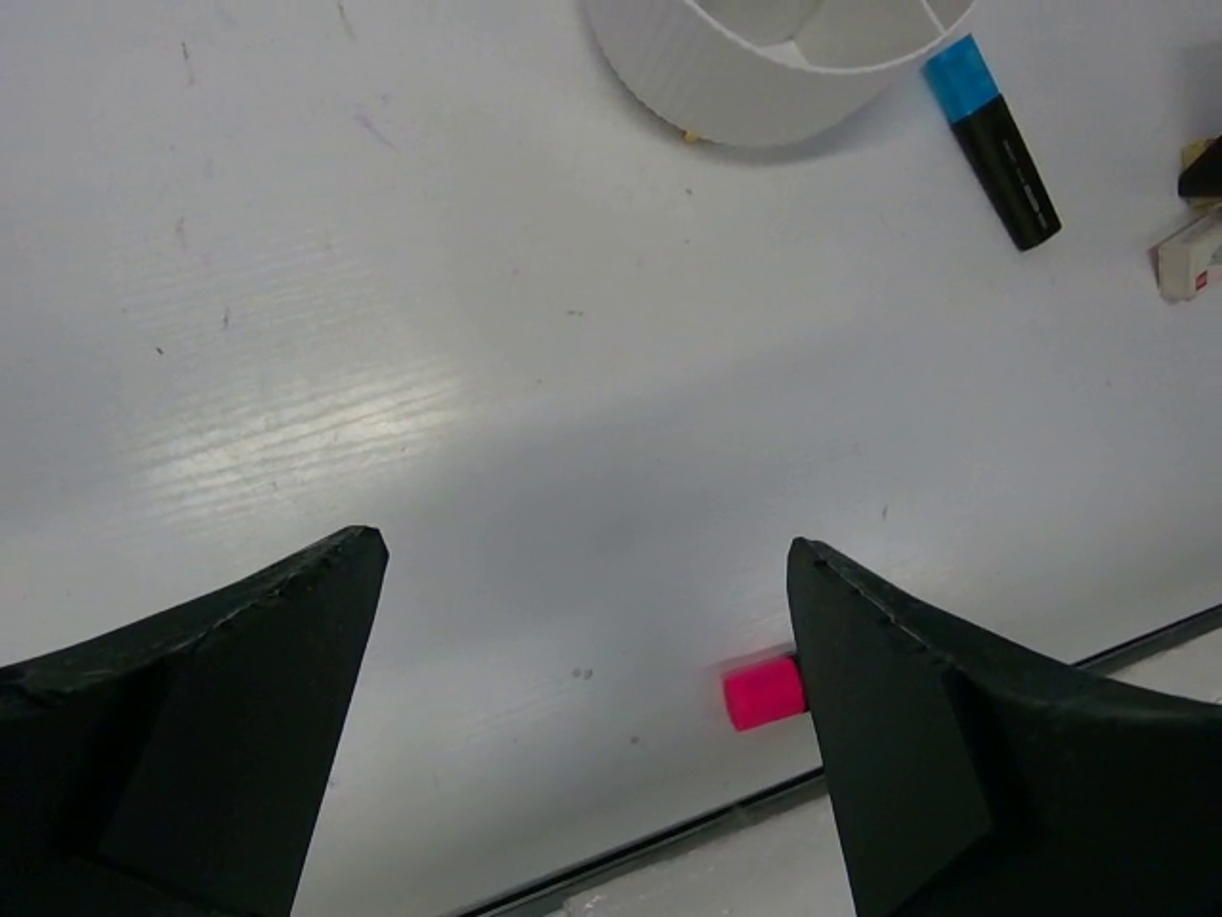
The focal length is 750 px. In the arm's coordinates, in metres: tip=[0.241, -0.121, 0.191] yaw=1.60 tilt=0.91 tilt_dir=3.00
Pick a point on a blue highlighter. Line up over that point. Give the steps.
Blue highlighter: pixel (965, 86)
Going straight down, the gripper lands at: (507, 508)
Error right in the image ≈ 0.211 m
Error up in the image ≈ 0.199 m
Image right, in the arm's axes = (cos(yaw), sin(yaw)) = (cos(1.60), sin(1.60)) = (-0.029, 1.000)
Image up, in the arm's axes = (-sin(yaw), cos(yaw)) = (-1.000, -0.029)
Move = error right × image right + error up × image up = 0.211 × (-0.029, 1.000) + 0.199 × (-1.000, -0.029) = (-0.205, 0.205) m
Goal = tip + move = (0.241, -0.121) + (-0.205, 0.205) = (0.036, 0.084) m
Distance to move = √((-0.205)² + 0.205²) = 0.290 m
Already lined up (within 0.02 m)? 0.290 ≥ 0.02, so no
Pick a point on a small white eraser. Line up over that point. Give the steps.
Small white eraser: pixel (1190, 256)
Going straight down, the gripper lands at: (507, 508)
Error right in the image ≈ 0.339 m
Error up in the image ≈ 0.127 m
Image right, in the arm's axes = (cos(yaw), sin(yaw)) = (cos(1.60), sin(1.60)) = (-0.029, 1.000)
Image up, in the arm's axes = (-sin(yaw), cos(yaw)) = (-1.000, -0.029)
Move = error right × image right + error up × image up = 0.339 × (-0.029, 1.000) + 0.127 × (-1.000, -0.029) = (-0.137, 0.335) m
Goal = tip + move = (0.241, -0.121) + (-0.137, 0.335) = (0.104, 0.214) m
Distance to move = √((-0.137)² + 0.335²) = 0.362 m
Already lined up (within 0.02 m)? 0.362 ≥ 0.02, so no
